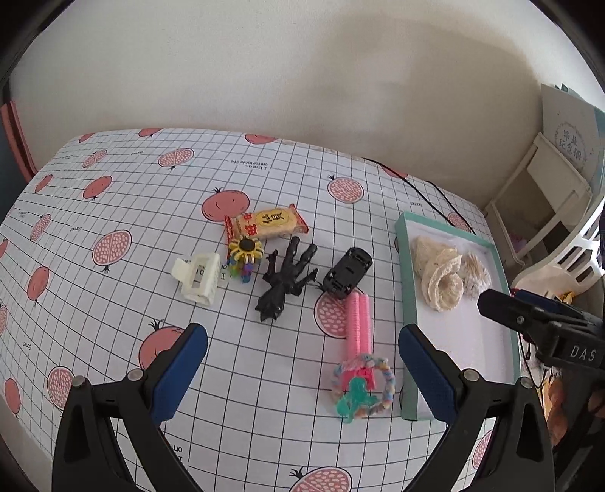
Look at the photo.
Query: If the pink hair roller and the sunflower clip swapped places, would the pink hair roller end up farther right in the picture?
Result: No.
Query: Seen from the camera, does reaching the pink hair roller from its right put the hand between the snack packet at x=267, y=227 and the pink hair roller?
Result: No.
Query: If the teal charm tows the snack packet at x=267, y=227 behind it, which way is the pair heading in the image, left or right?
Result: Right.
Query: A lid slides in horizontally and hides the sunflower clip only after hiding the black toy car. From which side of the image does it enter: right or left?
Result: Right.
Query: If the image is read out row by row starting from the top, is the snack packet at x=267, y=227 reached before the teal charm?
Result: Yes.
